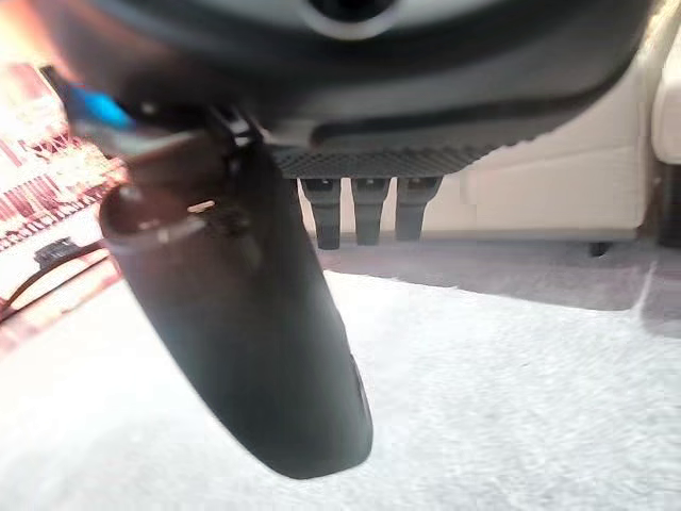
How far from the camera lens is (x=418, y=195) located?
12.0 centimetres

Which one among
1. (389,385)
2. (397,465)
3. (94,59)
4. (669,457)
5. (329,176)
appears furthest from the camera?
(389,385)

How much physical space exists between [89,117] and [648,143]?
61.1 centimetres

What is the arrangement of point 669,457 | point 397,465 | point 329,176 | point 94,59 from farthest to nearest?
point 397,465 → point 669,457 → point 329,176 → point 94,59

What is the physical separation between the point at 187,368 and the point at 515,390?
1.650 feet

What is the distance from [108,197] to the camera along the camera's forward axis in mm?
61

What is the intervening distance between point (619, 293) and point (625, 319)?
6.1 centimetres

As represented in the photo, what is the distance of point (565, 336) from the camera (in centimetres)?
49.3

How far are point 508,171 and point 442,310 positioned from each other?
29.1 cm

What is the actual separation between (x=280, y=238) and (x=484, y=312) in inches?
24.32

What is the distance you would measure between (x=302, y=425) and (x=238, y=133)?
6.8cm

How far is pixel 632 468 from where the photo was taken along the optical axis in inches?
12.97

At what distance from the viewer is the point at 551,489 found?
0.347 meters

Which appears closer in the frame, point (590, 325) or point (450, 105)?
point (450, 105)

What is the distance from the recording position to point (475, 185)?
64.8 centimetres

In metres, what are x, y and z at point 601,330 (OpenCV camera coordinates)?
(0.384, 0.096, 0.474)

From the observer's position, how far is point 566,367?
451mm

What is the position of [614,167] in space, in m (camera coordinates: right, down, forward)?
(0.411, -0.148, 0.482)

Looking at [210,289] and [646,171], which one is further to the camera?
[646,171]

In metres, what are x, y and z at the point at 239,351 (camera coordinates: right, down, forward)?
(-0.022, 0.018, 0.068)

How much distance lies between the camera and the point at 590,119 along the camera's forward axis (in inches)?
18.22

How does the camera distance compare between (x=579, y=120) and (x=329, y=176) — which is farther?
(x=579, y=120)

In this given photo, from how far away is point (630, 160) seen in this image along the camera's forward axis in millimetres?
462
